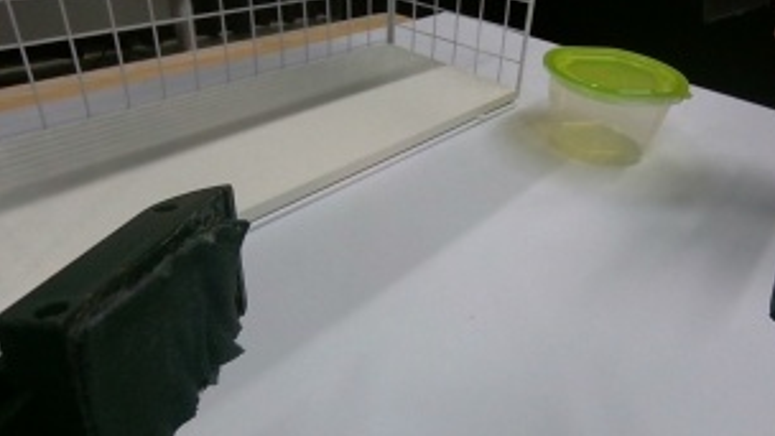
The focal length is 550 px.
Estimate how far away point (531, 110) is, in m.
0.48
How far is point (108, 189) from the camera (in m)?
0.29
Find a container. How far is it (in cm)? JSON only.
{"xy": [600, 100], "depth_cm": 38.2}
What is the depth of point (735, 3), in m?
0.32
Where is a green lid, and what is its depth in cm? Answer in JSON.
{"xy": [641, 77], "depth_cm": 42.8}
